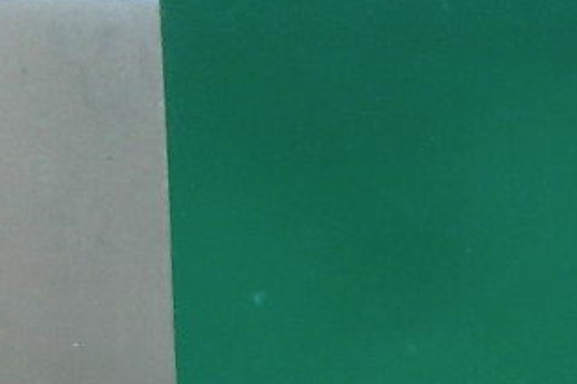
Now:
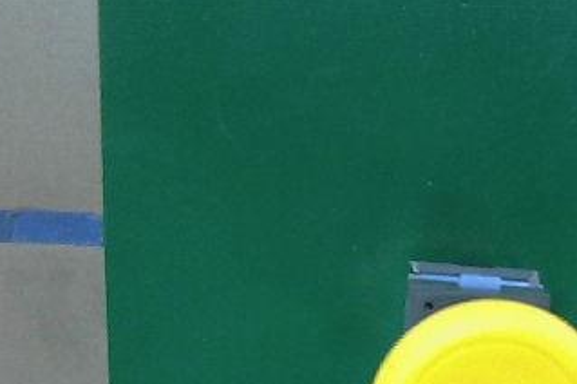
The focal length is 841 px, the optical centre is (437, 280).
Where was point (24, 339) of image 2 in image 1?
[68, 105]
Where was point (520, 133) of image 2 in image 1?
out of view
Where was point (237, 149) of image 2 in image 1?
out of view
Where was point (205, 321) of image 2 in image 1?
out of view
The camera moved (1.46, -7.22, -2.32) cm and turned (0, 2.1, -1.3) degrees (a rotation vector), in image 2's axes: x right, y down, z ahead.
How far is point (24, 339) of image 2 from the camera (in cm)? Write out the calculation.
Same point in image 1: (68, 105)
Lens distortion: small
With the camera's turn undone = (68, 105) rotated by (0, -2.1, 1.3) degrees = (35, 93)
Disparity in y = 93 − 339 = -246 px
Pixels from centre = 93 − 280 = -187 px
Depth = (focal length × move down − pixels from centre × move ahead) / disparity = (841 × (-7.22) − (-187) × (-2.32)) / (-246) = (-6072.02 − 433.84) / (-246) = -6505.86 / (-246) = 26.4 cm
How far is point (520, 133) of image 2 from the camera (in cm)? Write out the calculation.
Same point in image 1: out of view, so can't triangulate
Depth ≈ 19.2 cm
